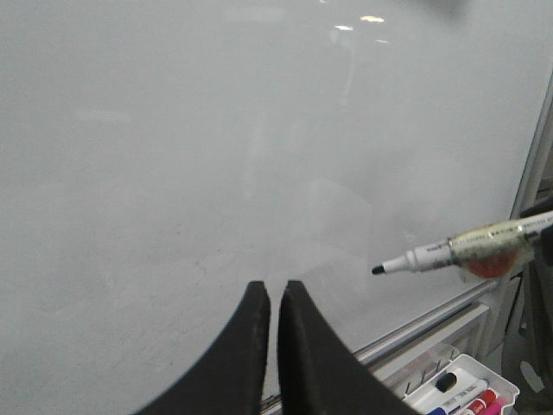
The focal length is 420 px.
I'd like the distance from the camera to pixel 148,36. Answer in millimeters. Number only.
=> 188
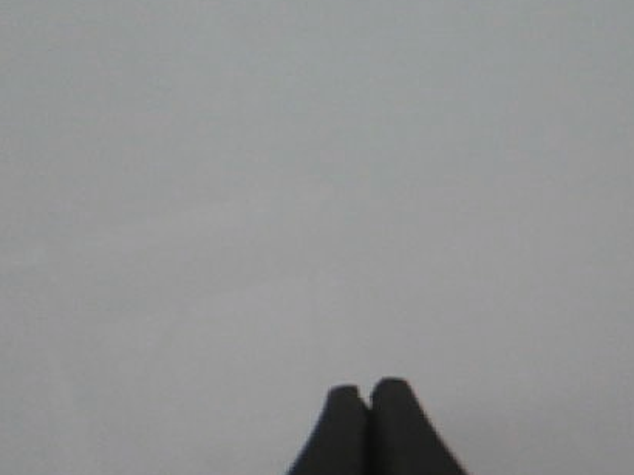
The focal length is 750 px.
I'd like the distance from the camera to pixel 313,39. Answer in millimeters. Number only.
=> 248
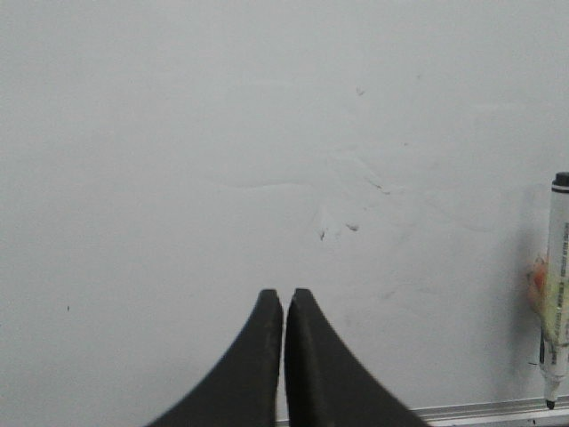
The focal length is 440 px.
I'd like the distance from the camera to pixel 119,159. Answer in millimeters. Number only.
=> 243
